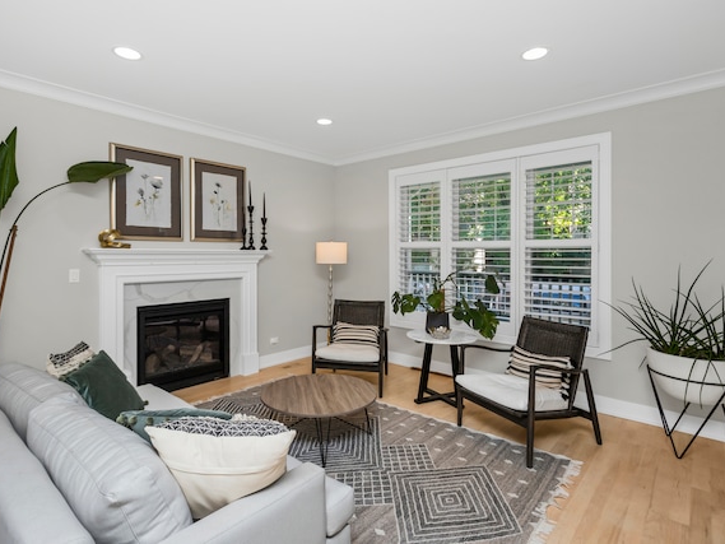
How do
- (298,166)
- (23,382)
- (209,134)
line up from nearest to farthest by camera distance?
(23,382)
(209,134)
(298,166)

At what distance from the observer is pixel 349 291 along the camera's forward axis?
5404 millimetres

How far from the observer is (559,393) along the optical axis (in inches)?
112

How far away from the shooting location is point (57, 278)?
3.23 meters

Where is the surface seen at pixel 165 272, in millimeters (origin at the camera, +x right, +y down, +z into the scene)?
(-1855, 0, 3834)

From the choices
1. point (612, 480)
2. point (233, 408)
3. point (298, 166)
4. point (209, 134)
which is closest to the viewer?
point (612, 480)

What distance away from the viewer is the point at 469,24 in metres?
2.35

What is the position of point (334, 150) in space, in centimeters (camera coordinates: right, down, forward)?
(-35, -148, 506)

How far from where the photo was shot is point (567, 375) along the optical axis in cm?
293

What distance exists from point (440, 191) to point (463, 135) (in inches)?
24.3

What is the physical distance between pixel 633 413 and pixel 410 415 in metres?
1.80

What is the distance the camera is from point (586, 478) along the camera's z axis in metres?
2.51

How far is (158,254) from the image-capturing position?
147 inches

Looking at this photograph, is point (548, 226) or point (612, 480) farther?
point (548, 226)

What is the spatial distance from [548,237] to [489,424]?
1758 millimetres

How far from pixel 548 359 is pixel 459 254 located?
1632 millimetres

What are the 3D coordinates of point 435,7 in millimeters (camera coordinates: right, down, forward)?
(379, -1389, 2176)

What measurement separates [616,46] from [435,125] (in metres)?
1.74

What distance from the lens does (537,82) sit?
10.2 feet

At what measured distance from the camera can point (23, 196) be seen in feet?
10.0

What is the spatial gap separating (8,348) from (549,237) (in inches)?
177

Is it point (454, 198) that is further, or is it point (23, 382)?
point (454, 198)

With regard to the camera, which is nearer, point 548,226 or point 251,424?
point 251,424
